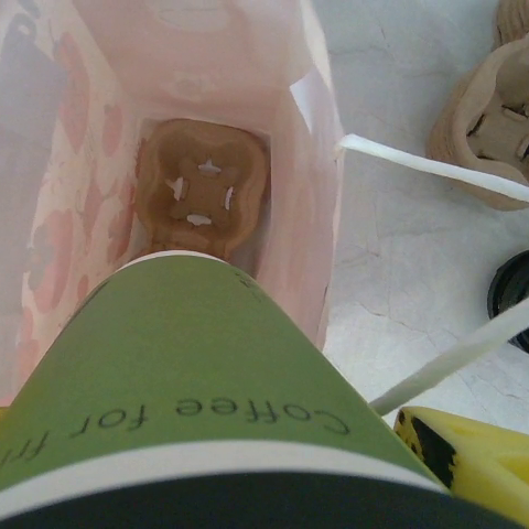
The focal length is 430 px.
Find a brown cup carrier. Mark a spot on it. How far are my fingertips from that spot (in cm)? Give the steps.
Where the fingertips would meet: pixel (210, 429), depth: about 9.3 cm
Brown cup carrier: pixel (204, 194), depth: about 40.2 cm
Ahead = object depth - fingertip depth = 40.2 - 9.3 = 30.9 cm
Right of the fingertips: about 0.0 cm
Down from the fingertips: about -10.1 cm
Distance = sqrt(ahead^2 + right^2 + down^2) = sqrt(30.9^2 + 0.0^2 + (-10.1)^2) = 32.5 cm
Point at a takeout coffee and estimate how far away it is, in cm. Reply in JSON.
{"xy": [186, 374], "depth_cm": 6.5}
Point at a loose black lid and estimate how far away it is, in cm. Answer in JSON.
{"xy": [515, 282], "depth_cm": 34.7}
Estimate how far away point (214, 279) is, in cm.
10.6
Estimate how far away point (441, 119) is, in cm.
33.1
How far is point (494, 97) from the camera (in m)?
0.338
